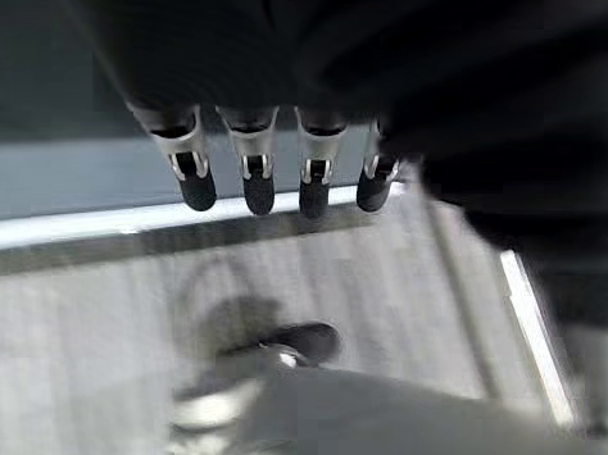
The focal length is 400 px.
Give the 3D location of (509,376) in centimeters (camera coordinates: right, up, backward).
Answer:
(37.1, -26.8, -69.7)

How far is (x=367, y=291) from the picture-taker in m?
0.679

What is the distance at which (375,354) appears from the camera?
642 mm

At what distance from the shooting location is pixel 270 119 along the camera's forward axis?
0.466 feet

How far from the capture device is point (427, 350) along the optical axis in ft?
2.200

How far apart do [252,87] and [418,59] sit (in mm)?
38

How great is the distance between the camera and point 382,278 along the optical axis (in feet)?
2.286

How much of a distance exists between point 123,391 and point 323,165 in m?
0.507

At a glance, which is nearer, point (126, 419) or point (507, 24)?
point (507, 24)

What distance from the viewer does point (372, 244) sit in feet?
2.350

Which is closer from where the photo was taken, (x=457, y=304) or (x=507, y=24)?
(x=507, y=24)

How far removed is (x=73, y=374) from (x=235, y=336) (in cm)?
21.8

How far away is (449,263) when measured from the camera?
0.747 m

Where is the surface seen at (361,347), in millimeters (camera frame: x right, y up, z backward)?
(94, -198, -639)

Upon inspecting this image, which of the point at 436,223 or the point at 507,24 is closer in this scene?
the point at 507,24

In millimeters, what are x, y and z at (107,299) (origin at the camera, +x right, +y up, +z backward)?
(-279, -102, -564)

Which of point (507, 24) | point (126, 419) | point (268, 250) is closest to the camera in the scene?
point (507, 24)

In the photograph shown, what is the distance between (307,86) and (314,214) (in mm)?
119

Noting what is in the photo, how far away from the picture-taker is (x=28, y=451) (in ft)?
1.567

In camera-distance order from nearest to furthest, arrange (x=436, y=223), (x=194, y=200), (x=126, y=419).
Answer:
(x=194, y=200), (x=126, y=419), (x=436, y=223)

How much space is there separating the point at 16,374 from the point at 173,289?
222 mm

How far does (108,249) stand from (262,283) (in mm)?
230

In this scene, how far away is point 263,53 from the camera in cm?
7.7
